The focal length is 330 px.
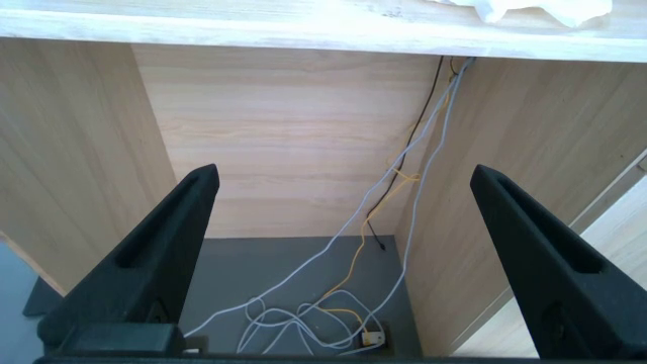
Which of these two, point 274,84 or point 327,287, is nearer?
point 274,84

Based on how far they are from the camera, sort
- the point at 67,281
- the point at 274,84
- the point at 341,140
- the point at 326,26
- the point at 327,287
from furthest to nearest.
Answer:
the point at 327,287, the point at 341,140, the point at 274,84, the point at 67,281, the point at 326,26

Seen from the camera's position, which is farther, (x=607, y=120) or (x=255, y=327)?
(x=255, y=327)

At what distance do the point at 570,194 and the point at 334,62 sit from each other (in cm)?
54.7

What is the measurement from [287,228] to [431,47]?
102.9 cm

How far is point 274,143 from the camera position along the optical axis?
37.54 inches

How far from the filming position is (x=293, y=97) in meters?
0.857

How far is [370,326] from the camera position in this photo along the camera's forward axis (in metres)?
1.077

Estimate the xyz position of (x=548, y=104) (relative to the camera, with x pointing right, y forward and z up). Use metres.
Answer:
(0.367, 0.556, 0.141)

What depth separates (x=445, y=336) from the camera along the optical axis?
2.965 ft

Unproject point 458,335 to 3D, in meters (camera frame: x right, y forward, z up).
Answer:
(0.329, 0.836, -0.355)

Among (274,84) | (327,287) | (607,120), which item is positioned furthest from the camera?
(327,287)

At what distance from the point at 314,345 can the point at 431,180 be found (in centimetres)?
60.4

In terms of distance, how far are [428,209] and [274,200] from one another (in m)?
0.484

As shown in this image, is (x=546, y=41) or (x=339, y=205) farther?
(x=339, y=205)

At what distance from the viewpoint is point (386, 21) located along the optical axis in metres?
0.255

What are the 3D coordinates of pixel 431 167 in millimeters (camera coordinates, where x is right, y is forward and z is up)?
(305, 970, 65)

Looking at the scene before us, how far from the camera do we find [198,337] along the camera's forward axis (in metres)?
1.025

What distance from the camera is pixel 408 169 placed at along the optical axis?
3.443ft

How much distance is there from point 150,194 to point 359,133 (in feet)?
1.854

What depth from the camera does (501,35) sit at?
0.249m

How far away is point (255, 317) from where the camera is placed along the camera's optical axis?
3.514 ft

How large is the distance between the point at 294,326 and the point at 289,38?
0.987 meters
